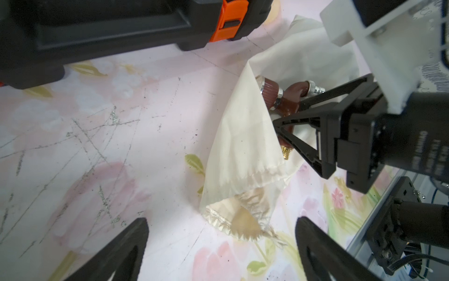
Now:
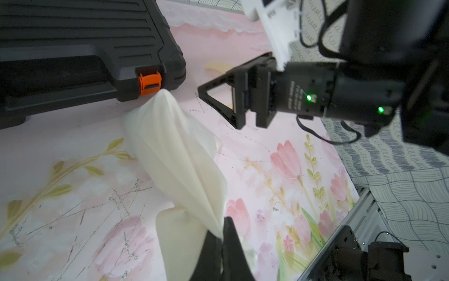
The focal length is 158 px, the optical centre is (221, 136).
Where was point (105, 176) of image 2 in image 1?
[56, 99]
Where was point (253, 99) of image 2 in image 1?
moved
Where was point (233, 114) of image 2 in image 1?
moved
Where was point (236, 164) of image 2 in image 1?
hidden
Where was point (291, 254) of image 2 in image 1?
[342, 212]
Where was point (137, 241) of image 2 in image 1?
[123, 199]
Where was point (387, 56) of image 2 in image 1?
moved
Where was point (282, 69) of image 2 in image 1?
moved
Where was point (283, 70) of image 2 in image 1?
moved
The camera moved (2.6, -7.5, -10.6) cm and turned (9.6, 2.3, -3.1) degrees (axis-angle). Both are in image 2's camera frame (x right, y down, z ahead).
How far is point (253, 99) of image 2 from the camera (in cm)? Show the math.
Match in image 1: it moved, so can't triangulate
Depth ≈ 17.7 cm
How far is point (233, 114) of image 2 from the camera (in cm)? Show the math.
Match in image 1: it moved, so can't triangulate
Depth ≈ 19.1 cm
